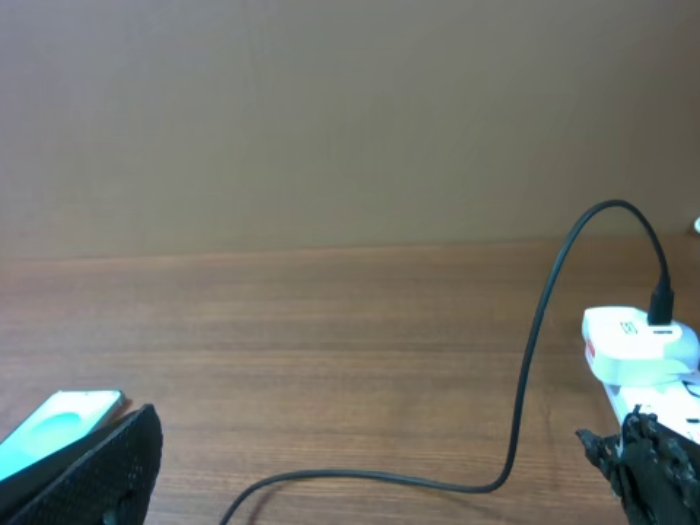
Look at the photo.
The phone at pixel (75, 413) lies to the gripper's left.
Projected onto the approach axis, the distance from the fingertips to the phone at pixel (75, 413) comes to 215 mm.
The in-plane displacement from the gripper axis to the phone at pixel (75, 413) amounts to 252 mm left and 194 mm down.
